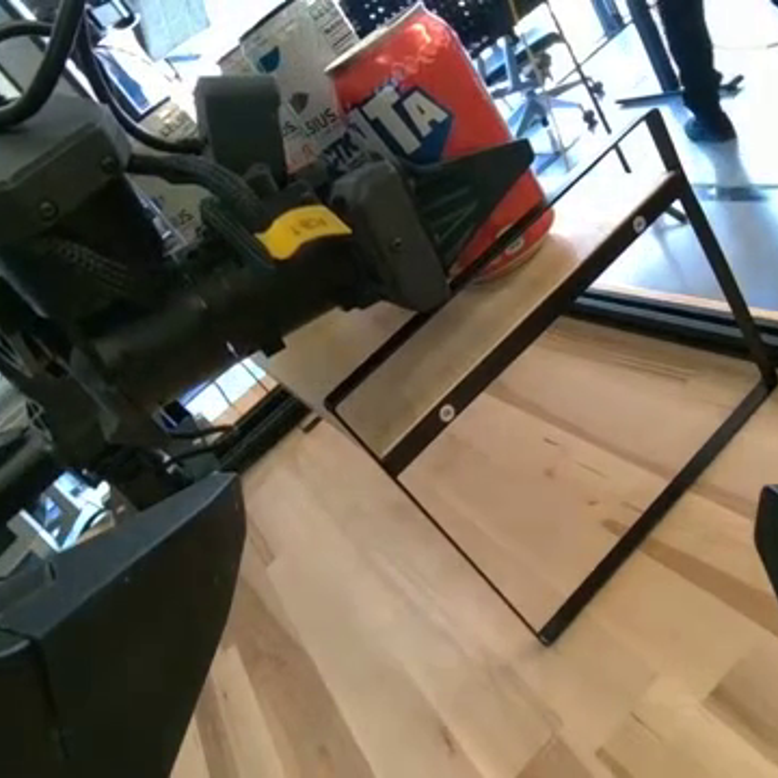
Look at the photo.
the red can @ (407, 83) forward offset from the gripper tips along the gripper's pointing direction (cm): 23.4
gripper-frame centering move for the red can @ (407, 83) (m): left 0.030, up 0.074
